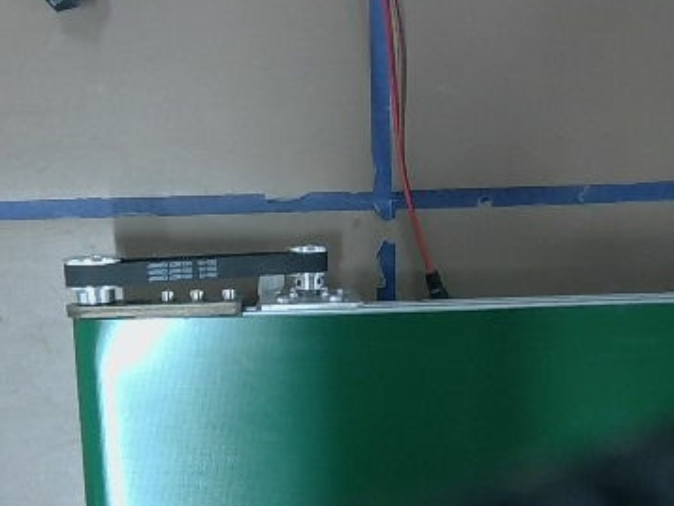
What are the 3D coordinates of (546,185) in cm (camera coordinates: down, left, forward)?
(-3.5, -11.0, 47.1)

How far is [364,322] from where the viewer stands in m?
0.400

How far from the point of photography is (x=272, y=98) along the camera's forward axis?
460 mm

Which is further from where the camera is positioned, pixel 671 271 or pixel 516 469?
pixel 671 271

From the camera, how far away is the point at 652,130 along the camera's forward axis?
0.472m

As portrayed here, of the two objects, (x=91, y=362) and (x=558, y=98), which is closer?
(x=91, y=362)

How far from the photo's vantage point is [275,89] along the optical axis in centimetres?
46.0

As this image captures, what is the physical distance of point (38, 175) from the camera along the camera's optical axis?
458mm

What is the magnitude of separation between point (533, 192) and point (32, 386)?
0.290 m

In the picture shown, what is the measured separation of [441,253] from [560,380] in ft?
0.327

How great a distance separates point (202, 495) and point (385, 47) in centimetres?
24.4

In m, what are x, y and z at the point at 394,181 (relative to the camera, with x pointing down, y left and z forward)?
(-0.037, -0.030, 0.467)

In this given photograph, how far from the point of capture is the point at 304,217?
466 millimetres

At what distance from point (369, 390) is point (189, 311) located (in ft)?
0.300

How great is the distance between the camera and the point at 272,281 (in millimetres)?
422

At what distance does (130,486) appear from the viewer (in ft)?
1.320

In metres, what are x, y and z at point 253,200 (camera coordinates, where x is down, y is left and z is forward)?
(-0.028, 0.044, 0.464)

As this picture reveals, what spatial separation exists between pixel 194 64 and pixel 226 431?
0.624 ft

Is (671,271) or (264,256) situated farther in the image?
(671,271)

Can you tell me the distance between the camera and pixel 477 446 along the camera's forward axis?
0.408 meters

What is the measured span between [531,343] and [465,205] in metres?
0.095
